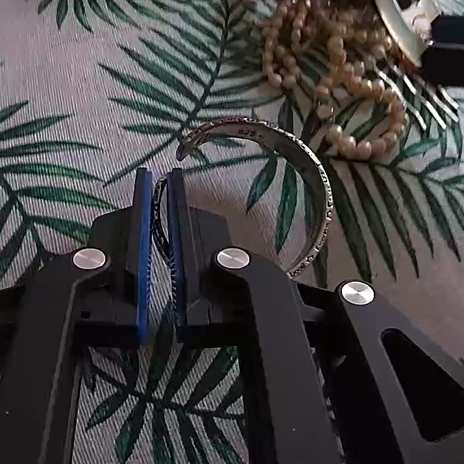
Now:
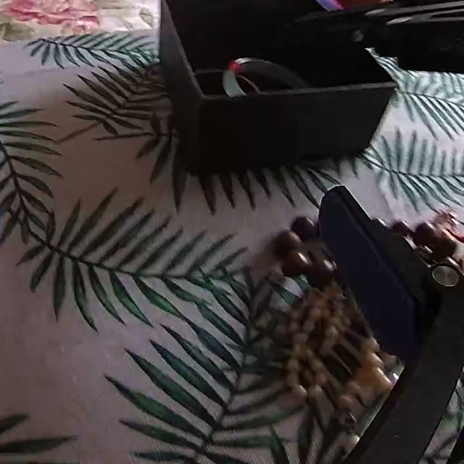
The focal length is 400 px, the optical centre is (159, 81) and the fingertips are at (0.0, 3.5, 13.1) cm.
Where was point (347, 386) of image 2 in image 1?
[321, 85]
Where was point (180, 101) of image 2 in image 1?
out of view
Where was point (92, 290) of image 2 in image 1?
[90, 8]
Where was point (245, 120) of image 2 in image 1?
out of view
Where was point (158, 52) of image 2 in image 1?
out of view
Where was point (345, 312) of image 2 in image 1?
[309, 16]
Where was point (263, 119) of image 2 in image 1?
out of view
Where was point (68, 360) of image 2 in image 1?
[67, 56]
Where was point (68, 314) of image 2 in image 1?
[69, 25]
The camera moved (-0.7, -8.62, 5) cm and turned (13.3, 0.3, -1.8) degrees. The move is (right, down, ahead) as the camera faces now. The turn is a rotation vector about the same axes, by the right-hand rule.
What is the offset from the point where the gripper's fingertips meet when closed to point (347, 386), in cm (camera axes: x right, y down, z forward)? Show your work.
Same point in image 1: (321, 85)
Lens distortion: too large to triangulate
Depth by eye ≈ 11.7 cm
Right of the camera ≈ 7.9 cm
Down from the camera ≈ 12.8 cm
Offset = (right, down, depth) − fingertips = (7.9, 12.8, 11.7) − (0.0, 3.5, 13.1) = (7.9, 9.3, -1.4) cm
Would the fingertips close on that exact spot? no
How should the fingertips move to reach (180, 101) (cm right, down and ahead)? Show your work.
Same point in image 1: out of view, so can't triangulate
Depth by eye ≈ 23.8 cm
Right of the camera = (x − centre x) × depth ÷ focal length = (180 − 159) × 23.8 ÷ 400 = 1.2 cm
Down from the camera = (y − centre y) × depth ÷ focal length = (101 − 81) × 23.8 ÷ 400 = 1.2 cm
Offset = (right, down, depth) − fingertips = (1.2, 1.2, 23.8) − (0.0, 3.5, 13.1) = (1.2, -2.3, 10.7) cm
Would the fingertips close on that exact spot? no
